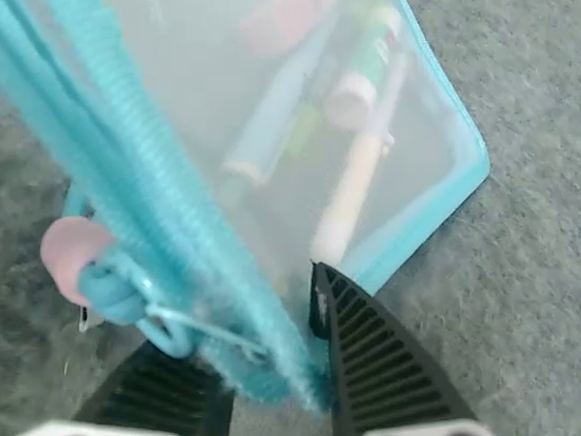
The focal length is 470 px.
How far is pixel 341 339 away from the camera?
10.4 centimetres

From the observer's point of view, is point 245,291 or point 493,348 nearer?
point 245,291

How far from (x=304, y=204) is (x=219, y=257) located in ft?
0.295

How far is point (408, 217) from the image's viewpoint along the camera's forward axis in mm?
207

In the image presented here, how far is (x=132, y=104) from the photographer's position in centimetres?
8.8

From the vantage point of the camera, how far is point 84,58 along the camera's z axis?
0.084 metres

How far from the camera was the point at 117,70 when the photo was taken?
0.087 meters

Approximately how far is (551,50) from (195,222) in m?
0.256

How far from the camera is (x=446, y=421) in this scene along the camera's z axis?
0.079 metres

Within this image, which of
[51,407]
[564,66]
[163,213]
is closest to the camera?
[163,213]

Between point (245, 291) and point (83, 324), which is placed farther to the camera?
point (83, 324)

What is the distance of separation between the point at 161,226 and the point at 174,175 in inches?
0.42

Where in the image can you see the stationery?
[359,84]

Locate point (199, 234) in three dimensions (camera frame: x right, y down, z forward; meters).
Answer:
(-0.018, 0.003, 0.094)

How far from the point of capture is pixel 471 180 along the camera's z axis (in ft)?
0.718

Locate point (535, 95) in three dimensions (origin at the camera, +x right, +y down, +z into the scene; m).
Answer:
(0.131, -0.065, 0.246)

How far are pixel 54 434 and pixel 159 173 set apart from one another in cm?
4.5

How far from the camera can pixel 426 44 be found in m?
0.235
